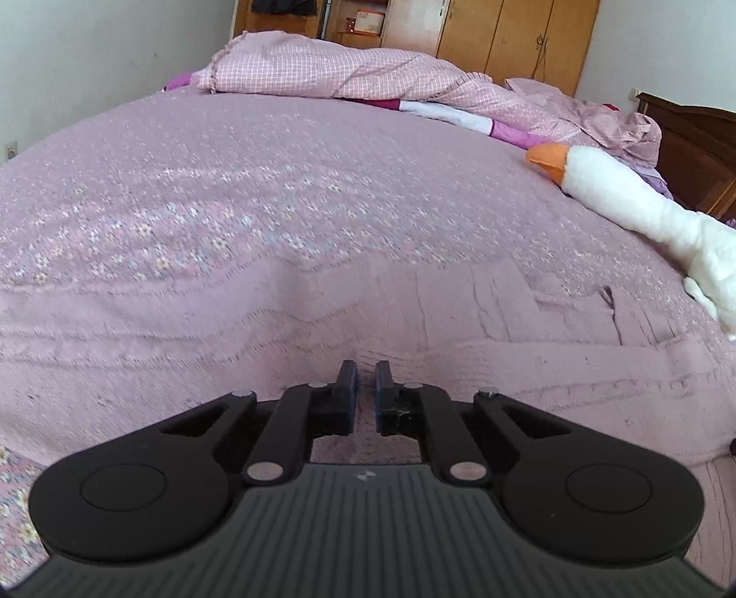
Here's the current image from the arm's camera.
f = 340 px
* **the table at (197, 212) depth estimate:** not visible
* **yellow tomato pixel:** no yellow tomato visible
* **bunched pink checked duvet pixel:** (330, 69)
* **the spot at (494, 427) camera range:** 7.7 cm
